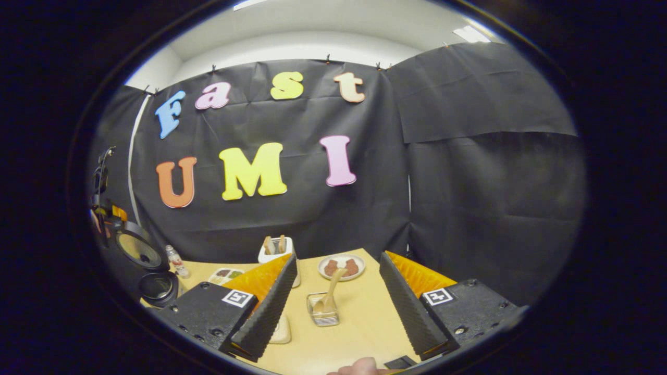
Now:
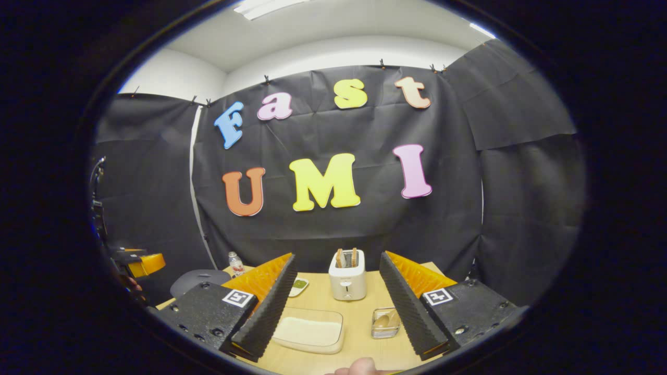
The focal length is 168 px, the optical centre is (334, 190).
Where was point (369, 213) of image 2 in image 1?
[295, 201]
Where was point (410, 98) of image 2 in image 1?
[345, 92]
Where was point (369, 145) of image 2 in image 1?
[298, 135]
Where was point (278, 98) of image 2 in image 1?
[218, 87]
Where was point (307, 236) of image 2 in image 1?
[236, 226]
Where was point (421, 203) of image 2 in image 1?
[346, 192]
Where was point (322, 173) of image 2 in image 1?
[250, 161]
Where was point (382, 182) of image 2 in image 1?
[308, 170]
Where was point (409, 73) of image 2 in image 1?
[351, 69]
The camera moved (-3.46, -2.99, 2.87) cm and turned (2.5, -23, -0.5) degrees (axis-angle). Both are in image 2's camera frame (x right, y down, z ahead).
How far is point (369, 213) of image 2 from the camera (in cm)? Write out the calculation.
Same point in image 1: (295, 201)
Lens distortion: small
Without the rotation = (295, 201) rotated by (-2.5, 23, 0.5) degrees = (363, 208)
Parallax in x = 363 − 369 = -6 px, too small to triangulate
Depth ≈ 83.7 cm
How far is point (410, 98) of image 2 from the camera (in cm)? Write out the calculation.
Same point in image 1: (345, 92)
Lens distortion: too large to triangulate
Depth ≈ 86.8 cm
